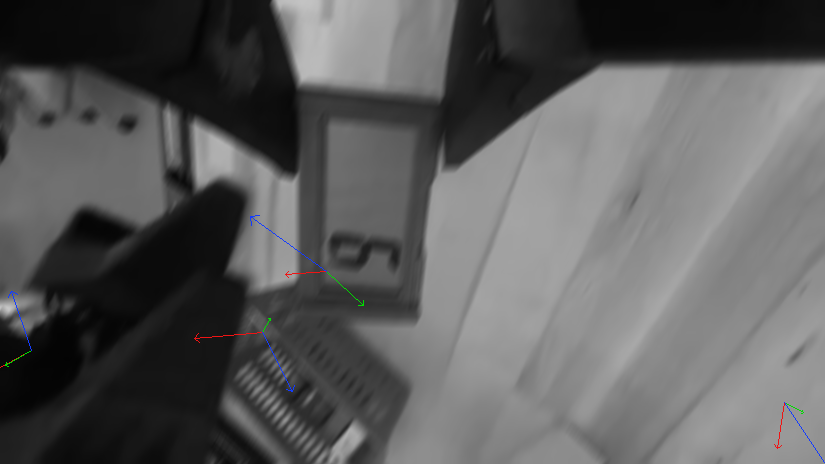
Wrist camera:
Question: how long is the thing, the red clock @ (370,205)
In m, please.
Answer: 0.062 m

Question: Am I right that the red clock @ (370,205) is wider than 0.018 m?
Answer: yep

